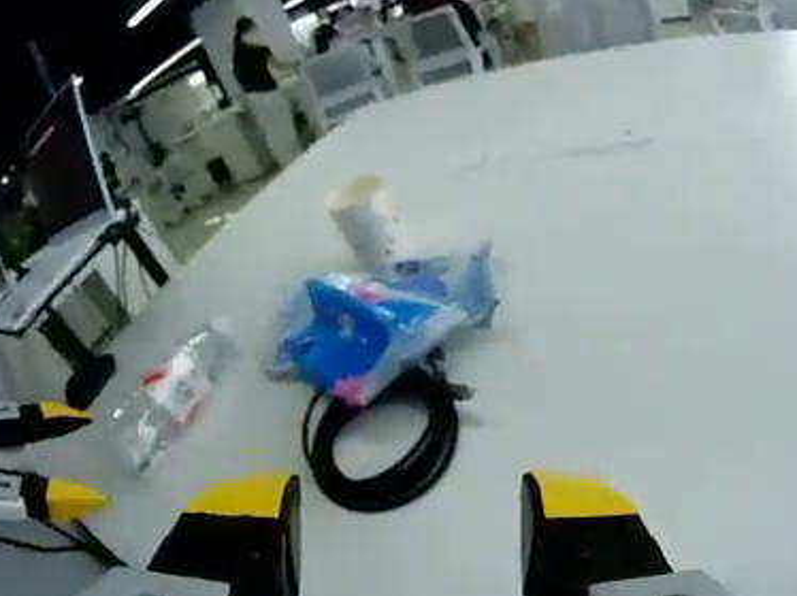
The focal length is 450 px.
Input: Hey, how wide's the paper cup? A rough figure will do. Don't use digits.
Output: two inches
Input: distance the paper cup @ [359, 207] and the bottle @ [158, 409]
A rough figure will do. Don't use digits.
Output: ten inches
Input: How long is the paper cup? A rough figure will do. Don't use digits.
Output: four inches
Input: please estimate depth for the paper cup
A rough figure will do. Don't use digits.
Output: sixteen inches
Input: What's the camera depth reading for the bottle? A rough figure will do. Don't use digits.
Output: thirteen inches
